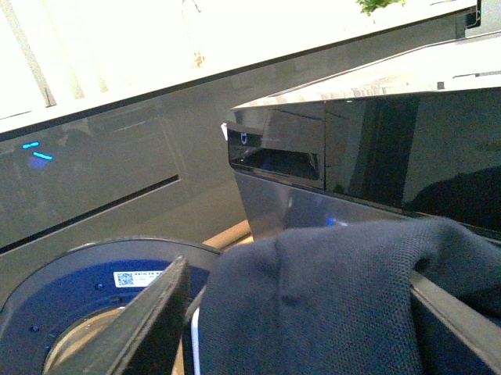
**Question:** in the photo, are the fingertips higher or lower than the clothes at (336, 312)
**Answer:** higher

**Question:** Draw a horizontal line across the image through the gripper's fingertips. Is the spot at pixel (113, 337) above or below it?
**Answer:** below

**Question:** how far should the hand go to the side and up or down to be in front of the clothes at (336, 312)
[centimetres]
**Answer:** 1.5 cm to the right, 0.1 cm down

